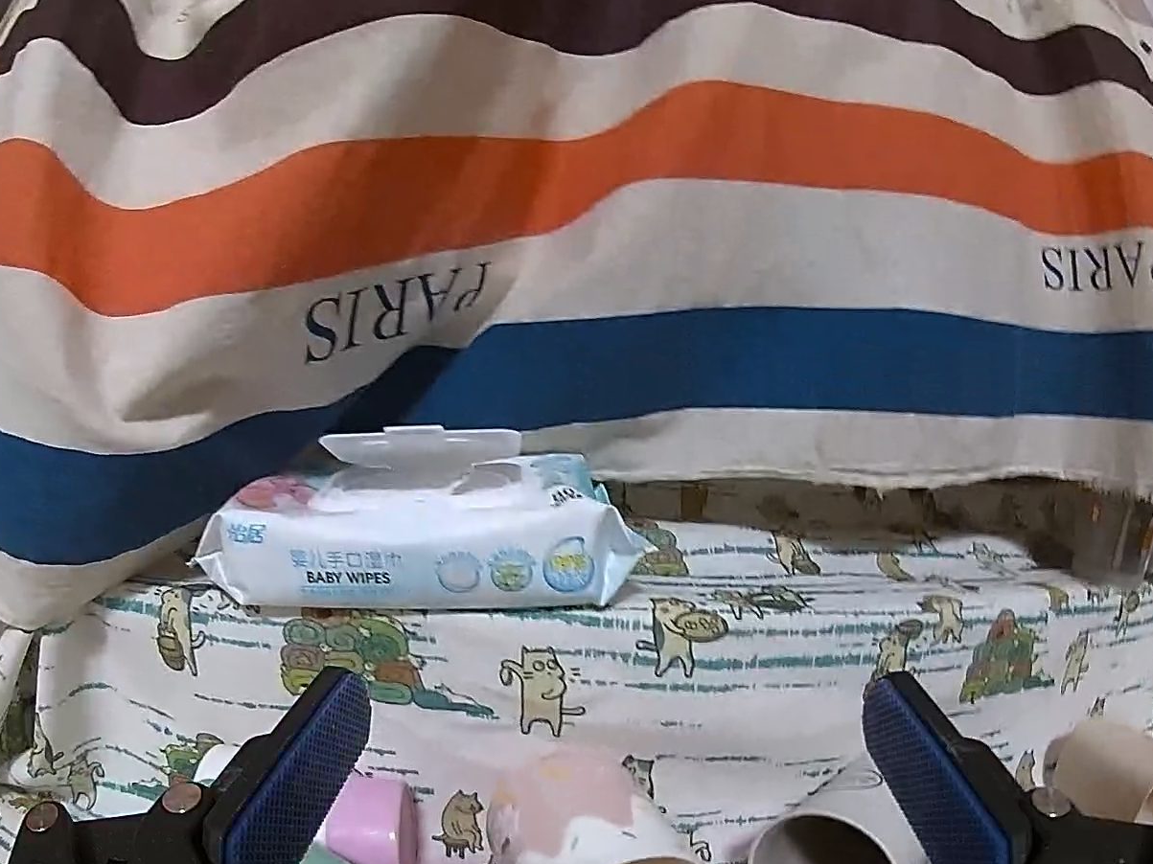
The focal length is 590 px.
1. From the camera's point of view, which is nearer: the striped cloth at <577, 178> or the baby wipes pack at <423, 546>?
The baby wipes pack
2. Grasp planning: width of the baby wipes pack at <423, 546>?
8.6cm
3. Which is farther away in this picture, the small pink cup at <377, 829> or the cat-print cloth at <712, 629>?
The cat-print cloth
